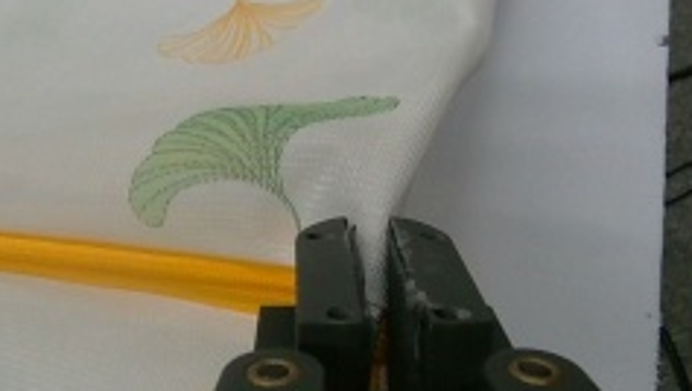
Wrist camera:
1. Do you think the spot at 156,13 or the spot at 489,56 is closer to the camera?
the spot at 489,56
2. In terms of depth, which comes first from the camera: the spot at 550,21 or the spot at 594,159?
the spot at 594,159
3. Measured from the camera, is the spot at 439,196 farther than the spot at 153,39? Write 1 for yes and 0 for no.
0
